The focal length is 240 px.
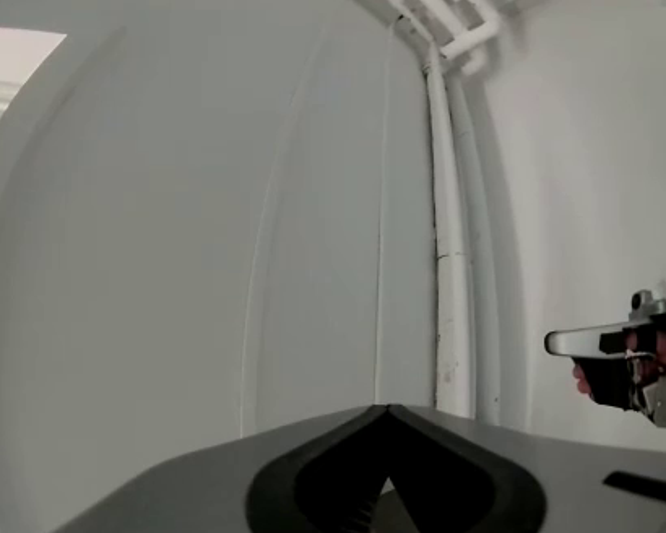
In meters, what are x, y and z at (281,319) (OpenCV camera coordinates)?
(-0.097, 0.097, 0.456)

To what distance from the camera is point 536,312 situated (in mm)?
779

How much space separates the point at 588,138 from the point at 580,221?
438 millimetres

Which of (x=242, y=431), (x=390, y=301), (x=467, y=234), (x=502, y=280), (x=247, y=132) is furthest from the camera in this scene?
(x=502, y=280)

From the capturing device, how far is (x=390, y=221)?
2.189 ft

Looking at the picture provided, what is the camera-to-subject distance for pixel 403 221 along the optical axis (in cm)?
69.9

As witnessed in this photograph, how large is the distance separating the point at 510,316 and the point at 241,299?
1.02 metres

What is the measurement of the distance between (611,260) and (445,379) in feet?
2.69

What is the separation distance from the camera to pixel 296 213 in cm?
51.7

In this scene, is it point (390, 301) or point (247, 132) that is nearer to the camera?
point (247, 132)

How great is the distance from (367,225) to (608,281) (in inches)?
37.24

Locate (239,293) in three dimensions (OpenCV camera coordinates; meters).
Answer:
(-0.163, 0.045, 0.426)

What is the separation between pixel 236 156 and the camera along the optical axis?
467 mm

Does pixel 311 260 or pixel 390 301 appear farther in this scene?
pixel 390 301

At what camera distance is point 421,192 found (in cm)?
78.0

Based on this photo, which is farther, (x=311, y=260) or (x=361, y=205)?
(x=361, y=205)

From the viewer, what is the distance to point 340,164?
1.987 feet

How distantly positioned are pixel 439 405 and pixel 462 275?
40.0 cm

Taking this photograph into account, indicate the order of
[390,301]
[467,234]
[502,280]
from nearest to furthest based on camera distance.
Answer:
1. [390,301]
2. [467,234]
3. [502,280]

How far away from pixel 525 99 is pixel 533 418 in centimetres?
164.1

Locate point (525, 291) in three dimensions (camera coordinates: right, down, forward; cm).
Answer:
(81.1, 9.4, 83.6)

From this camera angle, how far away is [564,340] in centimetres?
16.1

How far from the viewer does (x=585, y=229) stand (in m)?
0.67
